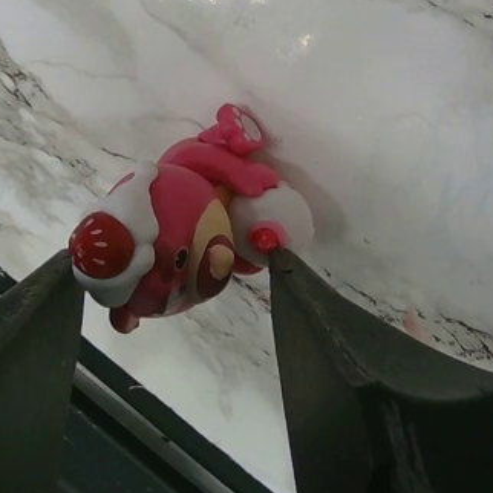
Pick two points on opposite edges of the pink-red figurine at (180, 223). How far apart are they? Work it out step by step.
True span ~ 3.3 cm
Edge pixels: (145, 164), (220, 289)
Span in pixels = sqrt((220 - 145)**2 + (289 - 164)**2) = 146 px
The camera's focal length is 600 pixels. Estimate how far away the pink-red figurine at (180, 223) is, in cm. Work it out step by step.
Depth = focal length * true span / span in pixels = 600 * 3.3 / 146 = 13.6 cm
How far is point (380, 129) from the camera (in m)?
0.149
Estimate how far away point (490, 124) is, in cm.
13.8
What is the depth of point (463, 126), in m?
0.140
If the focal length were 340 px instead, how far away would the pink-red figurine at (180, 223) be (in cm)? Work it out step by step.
Depth = focal length * true span / span in pixels = 340 * 3.3 / 146 = 7.7 cm
